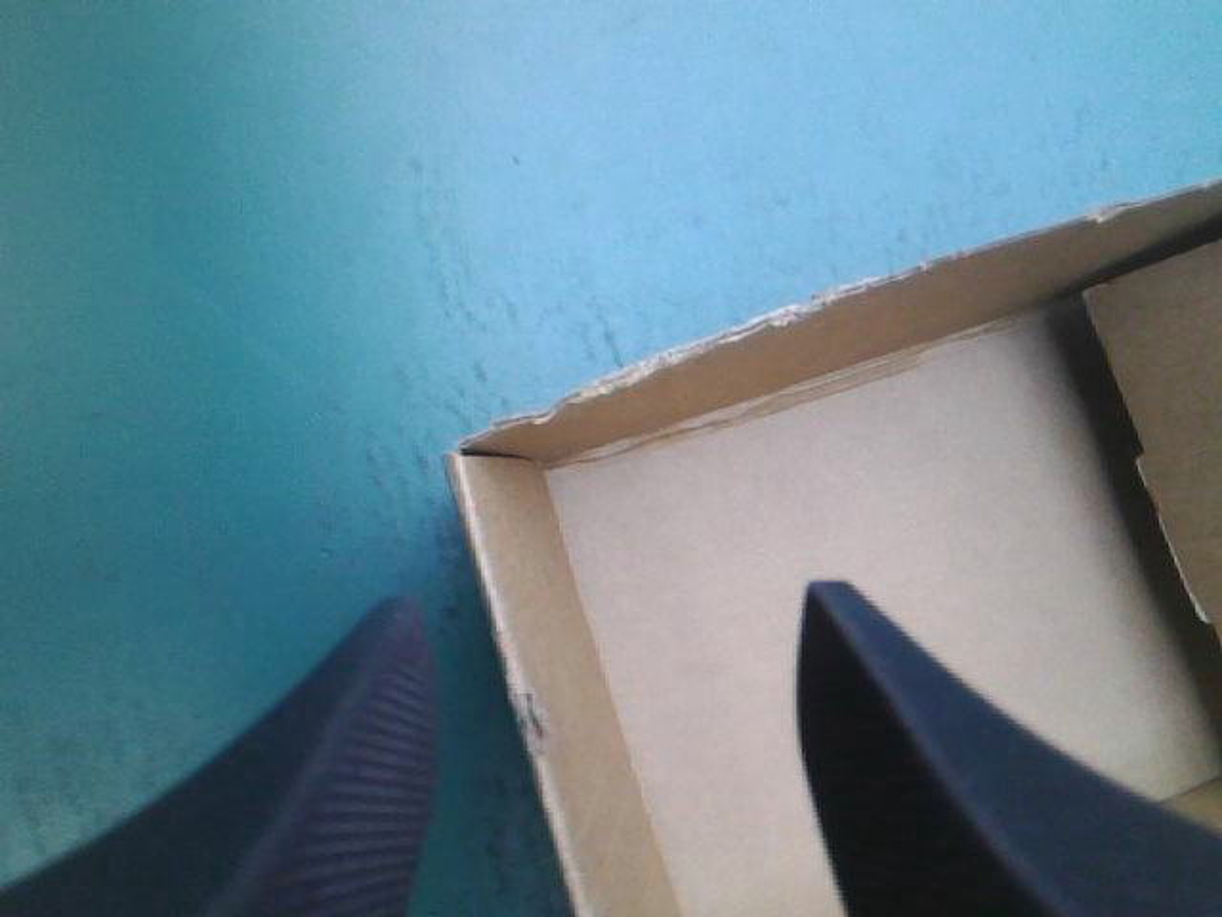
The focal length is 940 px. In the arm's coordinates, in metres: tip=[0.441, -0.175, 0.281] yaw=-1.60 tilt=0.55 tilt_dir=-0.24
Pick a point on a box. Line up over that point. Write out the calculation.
Box: pixel (930, 434)
Where the gripper would land: (542, 613)
Gap right in the image ≈ 0.143 m
Gap up in the image ≈ 0.057 m
Image right, in the arm's axes = (cos(yaw), sin(yaw)) = (cos(-1.60), sin(-1.60)) = (-0.029, -1.000)
Image up, in the arm's axes = (-sin(yaw), cos(yaw)) = (1.000, -0.029)
Move = gap right × image right + gap up × image up = 0.143 × (-0.029, -1.000) + 0.057 × (1.000, -0.029) = (0.053, -0.145) m
New position = tip + move = (0.441, -0.175) + (0.053, -0.145) = (0.494, -0.320) m
Distance to move = √(0.053² + (-0.145)²) = 0.154 m
Already lined up (within 0.02 m)? 0.154 ≥ 0.02, so no
